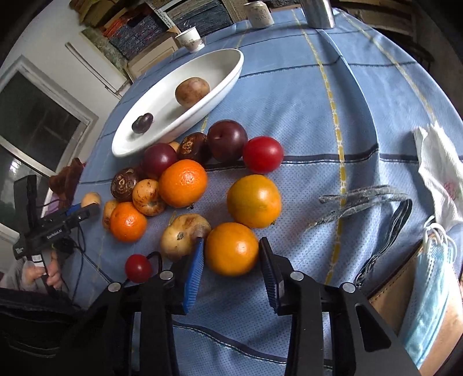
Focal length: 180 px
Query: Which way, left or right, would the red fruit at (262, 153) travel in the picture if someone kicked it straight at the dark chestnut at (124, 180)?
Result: left
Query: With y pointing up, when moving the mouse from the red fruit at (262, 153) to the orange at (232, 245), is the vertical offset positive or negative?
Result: negative
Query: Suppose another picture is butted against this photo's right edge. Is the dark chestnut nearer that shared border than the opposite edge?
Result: no
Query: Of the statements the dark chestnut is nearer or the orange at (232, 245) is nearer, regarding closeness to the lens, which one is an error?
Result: the dark chestnut is nearer
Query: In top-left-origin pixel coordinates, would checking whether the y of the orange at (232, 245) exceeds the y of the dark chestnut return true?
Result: yes
